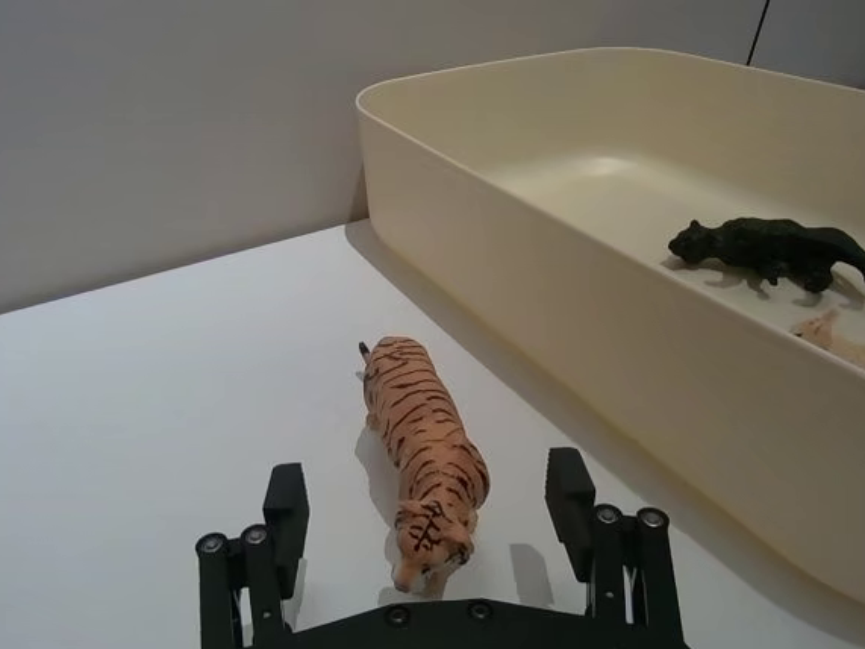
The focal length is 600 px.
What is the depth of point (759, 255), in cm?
32.5
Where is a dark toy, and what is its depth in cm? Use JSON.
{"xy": [777, 249], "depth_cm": 32.0}
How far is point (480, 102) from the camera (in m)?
0.362
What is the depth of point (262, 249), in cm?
33.8
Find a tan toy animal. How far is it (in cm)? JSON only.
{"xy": [444, 478], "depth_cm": 17.1}
